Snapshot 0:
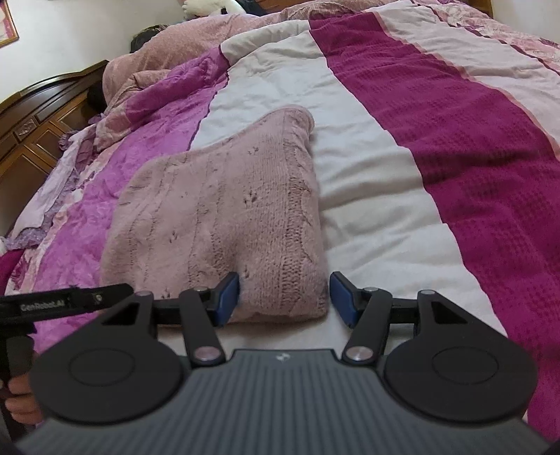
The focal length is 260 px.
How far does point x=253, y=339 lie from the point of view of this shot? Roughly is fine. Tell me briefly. Looking through the camera, point x=253, y=339 is about 15 cm away.
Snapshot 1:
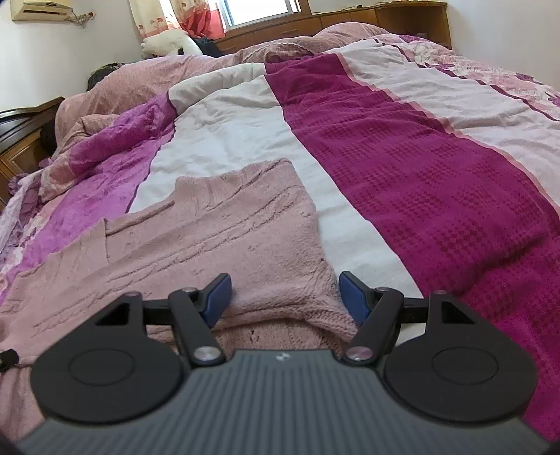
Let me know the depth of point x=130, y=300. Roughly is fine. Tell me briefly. The range from the camera to point x=130, y=300 is 8 cm.
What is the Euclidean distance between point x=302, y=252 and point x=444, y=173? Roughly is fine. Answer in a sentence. The actual distance between point x=302, y=252 and point x=444, y=173 is close to 15 cm.
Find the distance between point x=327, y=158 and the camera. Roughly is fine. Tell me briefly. Looking through the camera, point x=327, y=158 is about 29 cm away.
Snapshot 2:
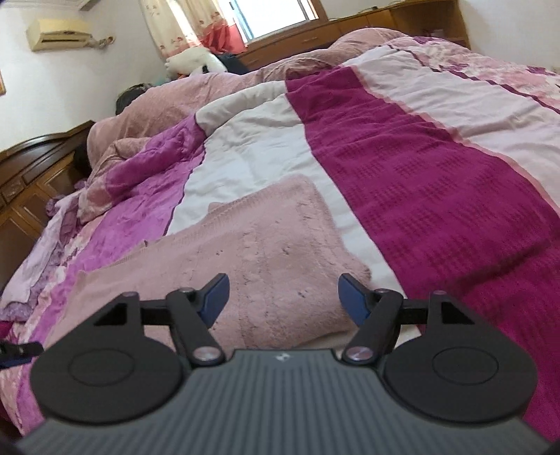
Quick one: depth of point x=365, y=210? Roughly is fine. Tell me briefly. The photo places point x=365, y=210 at a depth of 26 cm.
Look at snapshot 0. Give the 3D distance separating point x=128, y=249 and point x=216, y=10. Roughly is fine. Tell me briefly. The Euclidean distance from point x=128, y=249 to point x=216, y=10 measures 244 cm.
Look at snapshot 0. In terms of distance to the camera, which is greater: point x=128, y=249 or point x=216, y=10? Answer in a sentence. Of point x=128, y=249 and point x=216, y=10, the one with the larger depth is point x=216, y=10.
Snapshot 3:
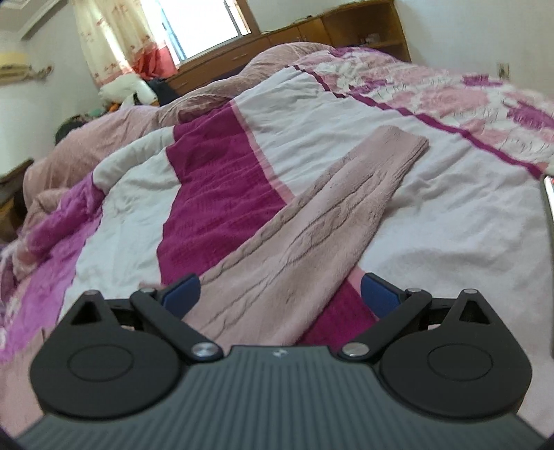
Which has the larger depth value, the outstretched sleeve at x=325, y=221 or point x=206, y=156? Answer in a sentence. As for the outstretched sleeve at x=325, y=221 and point x=206, y=156, the farther away is point x=206, y=156.
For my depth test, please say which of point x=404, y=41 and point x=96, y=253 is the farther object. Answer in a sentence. Between point x=404, y=41 and point x=96, y=253, the one lying at greater depth is point x=404, y=41.
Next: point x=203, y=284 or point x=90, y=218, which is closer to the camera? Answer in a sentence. Comparing point x=203, y=284 and point x=90, y=218, the smaller distance from the camera belongs to point x=203, y=284.
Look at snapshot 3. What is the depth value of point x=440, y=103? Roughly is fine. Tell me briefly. The depth at point x=440, y=103 is 29 cm.
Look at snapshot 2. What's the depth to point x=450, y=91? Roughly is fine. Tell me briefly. Point x=450, y=91 has a depth from the camera of 36 cm.
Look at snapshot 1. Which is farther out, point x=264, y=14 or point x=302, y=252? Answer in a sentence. Comparing point x=264, y=14 with point x=302, y=252, the object at greater depth is point x=264, y=14.
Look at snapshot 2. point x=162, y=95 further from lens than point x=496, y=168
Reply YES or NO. YES
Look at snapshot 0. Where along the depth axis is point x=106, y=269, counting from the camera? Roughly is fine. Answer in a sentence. The distance from the camera to point x=106, y=269 comes out to 19 cm.
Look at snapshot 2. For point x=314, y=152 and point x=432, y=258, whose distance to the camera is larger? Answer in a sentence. Measured from the camera, the farther of point x=314, y=152 and point x=432, y=258 is point x=314, y=152.
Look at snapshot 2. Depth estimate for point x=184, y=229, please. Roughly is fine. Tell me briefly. The distance between the lens and point x=184, y=229 is 38 cm.
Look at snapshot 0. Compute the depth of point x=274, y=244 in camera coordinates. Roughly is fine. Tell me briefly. Point x=274, y=244 sits 14 cm from the camera.
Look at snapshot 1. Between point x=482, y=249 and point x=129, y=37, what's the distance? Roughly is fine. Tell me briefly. Straight-line distance, point x=482, y=249 to point x=129, y=37: 309 cm.
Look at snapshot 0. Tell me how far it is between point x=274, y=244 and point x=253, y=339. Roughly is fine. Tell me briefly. From point x=274, y=244 to point x=253, y=339 it is 7 cm.
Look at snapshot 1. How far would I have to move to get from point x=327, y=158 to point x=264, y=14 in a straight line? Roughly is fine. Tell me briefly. The distance separating point x=327, y=158 and point x=264, y=14 is roughly 276 cm.
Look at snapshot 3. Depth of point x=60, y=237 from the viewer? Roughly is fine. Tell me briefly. The distance between the lens and point x=60, y=237 is 56 cm.
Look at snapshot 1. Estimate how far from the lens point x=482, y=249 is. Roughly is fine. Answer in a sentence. Seen from the camera, point x=482, y=249 lies at a depth of 13 cm.
